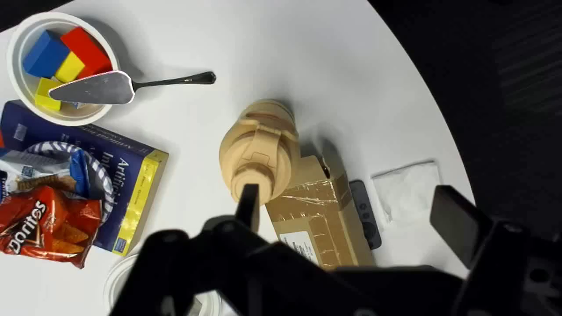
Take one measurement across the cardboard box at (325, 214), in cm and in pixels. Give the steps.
Actual size ≈ 13.6 cm
Opposite edges: (275, 230), (354, 205)
Apparent size = sqrt((354 - 275)^2 + (230 - 205)^2) = 83 px
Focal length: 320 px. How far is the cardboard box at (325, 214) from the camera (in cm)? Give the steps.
Distance from the camera = focal length * actual size / apparent size = 320 * 13.6 / 83 = 52.4 cm
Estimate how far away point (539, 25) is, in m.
1.24
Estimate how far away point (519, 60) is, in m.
1.28
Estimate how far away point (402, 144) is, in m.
0.55
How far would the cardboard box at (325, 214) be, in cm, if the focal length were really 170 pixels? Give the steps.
Distance from the camera = focal length * actual size / apparent size = 170 * 13.6 / 83 = 27.9 cm
